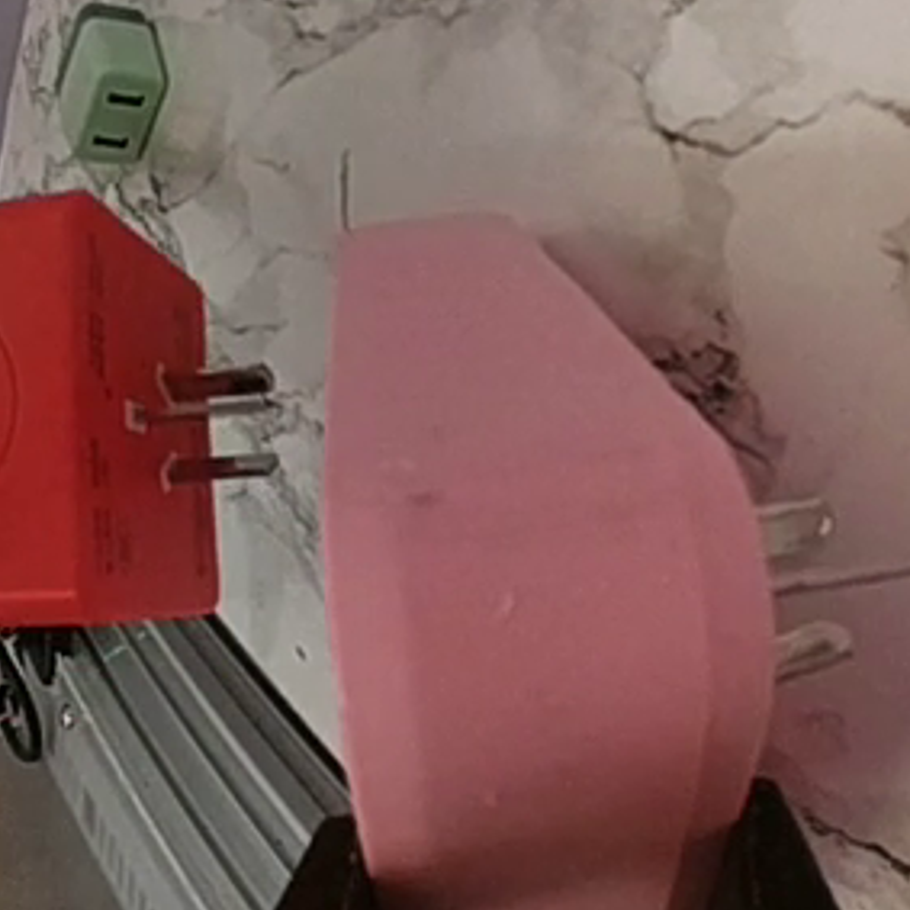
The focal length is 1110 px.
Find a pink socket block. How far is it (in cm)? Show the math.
Position in the image: (541, 528)
Edge pixels: (336, 647), (770, 647)
Size in pixels = 770 - 336 = 434 px
Physical size: about 2.9 cm
Distance = focal length * physical size / size in pixels = 1110 * 2.9 / 434 = 7.4 cm
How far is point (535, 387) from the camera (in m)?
0.093
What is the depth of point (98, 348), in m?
0.142
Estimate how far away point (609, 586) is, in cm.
7.2
